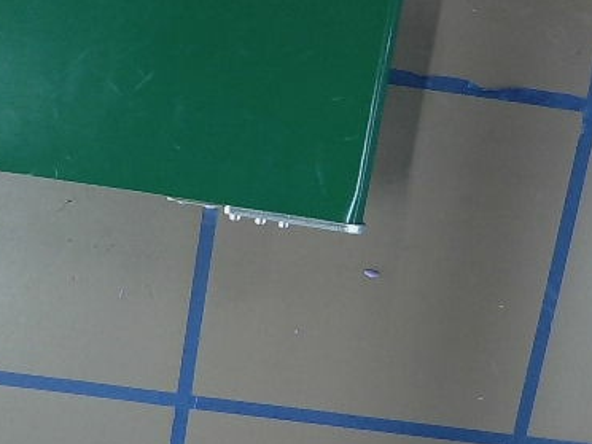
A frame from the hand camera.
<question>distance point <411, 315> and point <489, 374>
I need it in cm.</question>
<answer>7.1</answer>
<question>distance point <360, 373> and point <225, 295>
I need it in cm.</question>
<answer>10.9</answer>
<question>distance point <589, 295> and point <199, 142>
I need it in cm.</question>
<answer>29.4</answer>
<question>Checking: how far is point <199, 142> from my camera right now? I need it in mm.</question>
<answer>404</answer>
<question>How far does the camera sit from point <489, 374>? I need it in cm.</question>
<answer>52.4</answer>
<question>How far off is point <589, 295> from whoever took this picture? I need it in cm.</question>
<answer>51.8</answer>
